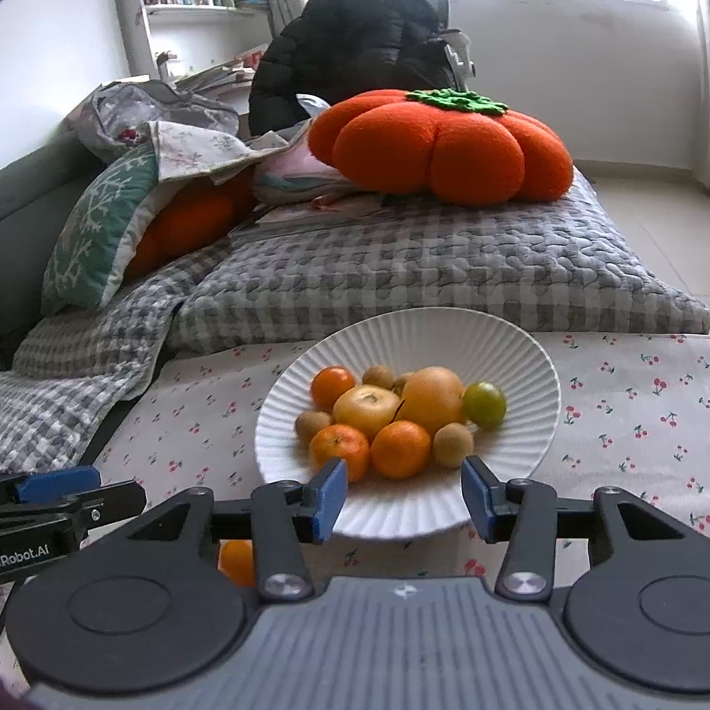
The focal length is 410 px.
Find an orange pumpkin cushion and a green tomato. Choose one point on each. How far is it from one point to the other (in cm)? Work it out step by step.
Orange pumpkin cushion: pixel (462, 146), depth ≈ 39.6 cm
Green tomato: pixel (484, 403), depth ≈ 25.3 cm
Difference across the image ≈ 26.8 cm
Depth difference = 39.6 - 25.3 = 14.3 cm
Distance = √(difference across the image² + depth difference²) = √(26.8² + 14.3²) = 30.4 cm
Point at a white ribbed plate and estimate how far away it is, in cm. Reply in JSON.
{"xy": [478, 346], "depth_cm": 31.7}
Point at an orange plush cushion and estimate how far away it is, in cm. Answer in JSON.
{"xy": [205, 210], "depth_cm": 56.5}
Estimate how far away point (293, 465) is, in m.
0.258
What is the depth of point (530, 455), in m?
0.220
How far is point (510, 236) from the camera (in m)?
0.383
